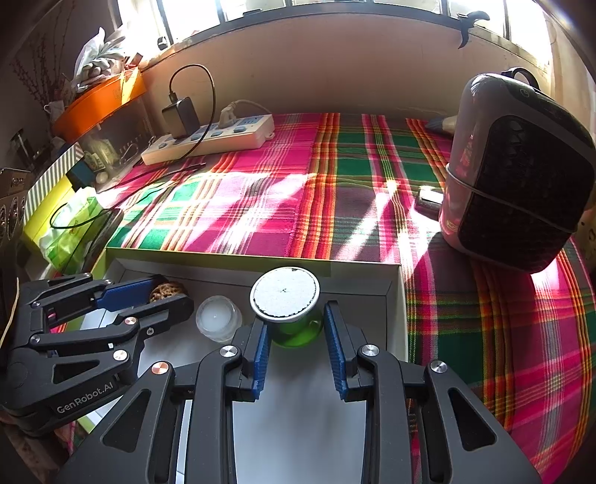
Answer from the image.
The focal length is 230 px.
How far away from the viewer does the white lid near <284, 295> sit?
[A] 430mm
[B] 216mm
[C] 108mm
[C] 108mm
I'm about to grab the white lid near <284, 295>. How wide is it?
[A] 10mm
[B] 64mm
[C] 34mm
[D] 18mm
[C] 34mm
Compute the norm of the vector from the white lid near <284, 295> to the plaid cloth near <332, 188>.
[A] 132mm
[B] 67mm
[A] 132mm
